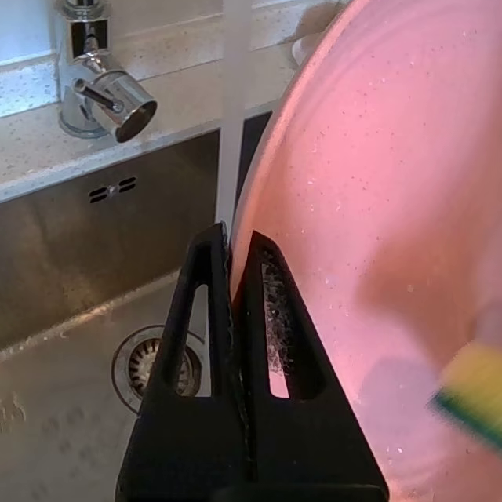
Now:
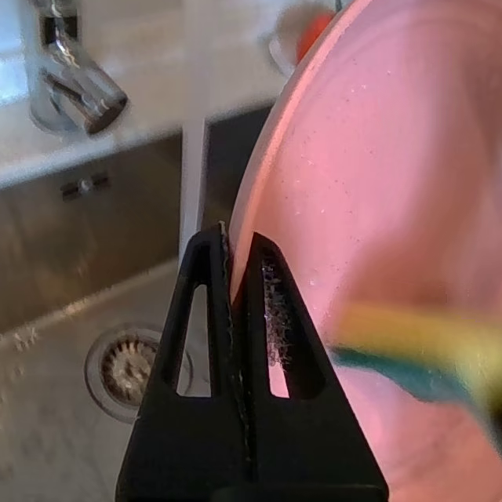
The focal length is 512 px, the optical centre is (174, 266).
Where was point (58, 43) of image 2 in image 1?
[87, 49]
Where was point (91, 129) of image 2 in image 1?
[120, 134]
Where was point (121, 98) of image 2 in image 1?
[147, 101]
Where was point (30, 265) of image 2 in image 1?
[58, 268]
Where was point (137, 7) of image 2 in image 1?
[162, 12]
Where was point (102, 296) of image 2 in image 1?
[127, 298]
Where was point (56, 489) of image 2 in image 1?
[87, 488]
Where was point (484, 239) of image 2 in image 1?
out of view
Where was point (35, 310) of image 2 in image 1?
[62, 311]
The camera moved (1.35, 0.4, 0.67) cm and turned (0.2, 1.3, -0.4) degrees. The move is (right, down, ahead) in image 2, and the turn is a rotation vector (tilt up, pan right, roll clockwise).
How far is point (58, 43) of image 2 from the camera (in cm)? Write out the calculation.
Same point in image 1: (87, 49)
Lens distortion: small
Corrected for the turn = (87, 49) rotated by (-0.2, -1.3, 0.4) degrees = (77, 50)
Shift in x = 77 - 58 = 19 px
Pixels from centre = 77 - 174 = -97 px
Depth = (focal length × move right - pixels from centre × move ahead) / shift = (512 × 1.35 - (-97) × 0.67) / 19 = (691.2 - (-64.99)) / 19 = 756.19 / 19 = 39.8 cm
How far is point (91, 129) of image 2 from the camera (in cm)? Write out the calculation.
Same point in image 1: (120, 134)
Lens distortion: small
Corrected for the turn = (120, 134) rotated by (-0.2, -1.3, 0.4) degrees = (109, 135)
Shift in x = 109 - 91 = 18 px
Pixels from centre = 109 - 174 = -65 px
Depth = (focal length × move right - pixels from centre × move ahead) / shift = (512 × 1.35 - (-65) × 0.67) / 18 = (691.2 - (-43.55)) / 18 = 734.75 / 18 = 40.8 cm
